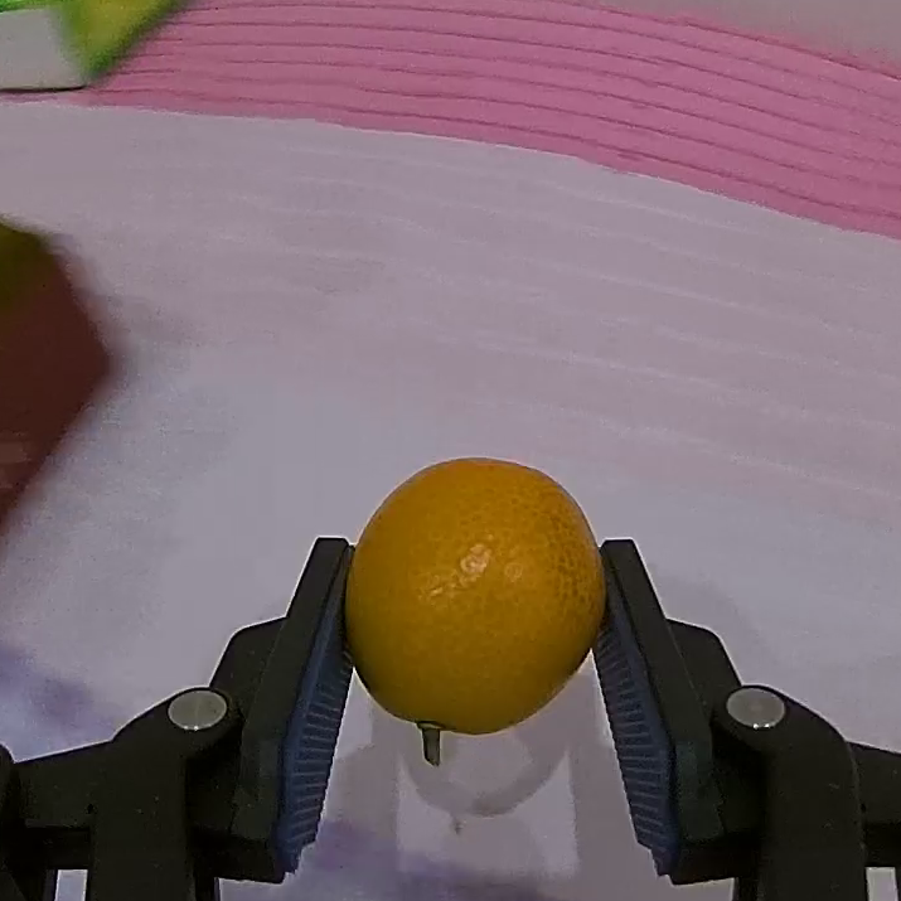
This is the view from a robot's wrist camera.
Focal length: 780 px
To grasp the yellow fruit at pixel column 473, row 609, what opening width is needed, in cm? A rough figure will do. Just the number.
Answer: 3
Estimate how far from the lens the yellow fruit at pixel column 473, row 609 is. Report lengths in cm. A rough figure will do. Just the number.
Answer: 9
